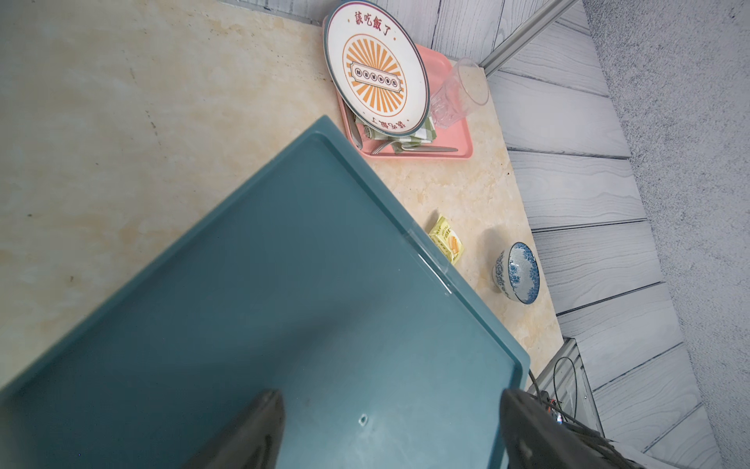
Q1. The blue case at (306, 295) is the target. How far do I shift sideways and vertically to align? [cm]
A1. Left by 3.2 cm, up by 2.2 cm.

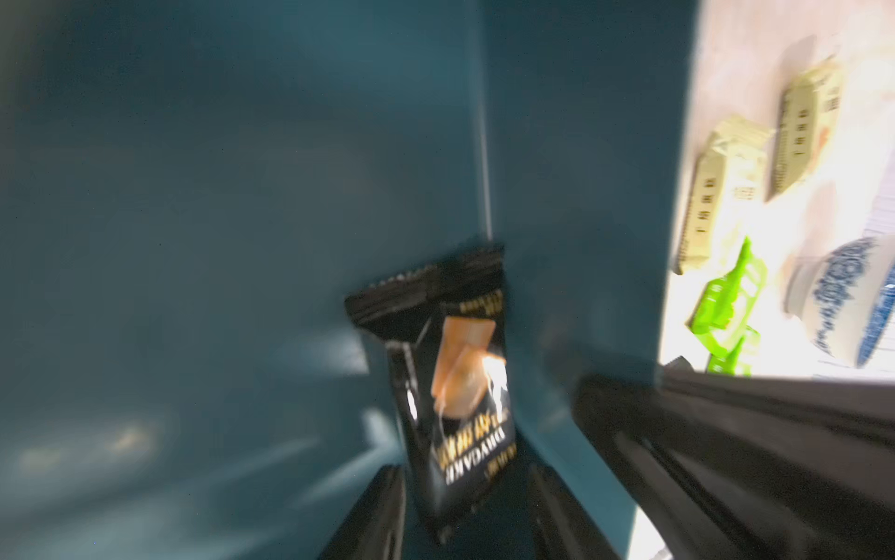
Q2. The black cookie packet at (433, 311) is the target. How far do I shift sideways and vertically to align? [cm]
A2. Left by 0.7 cm, up by 3.6 cm.

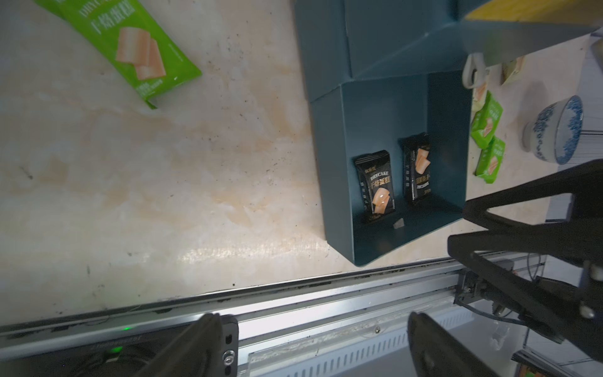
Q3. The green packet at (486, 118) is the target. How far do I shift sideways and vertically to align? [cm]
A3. Right by 29.2 cm, up by 4.1 cm.

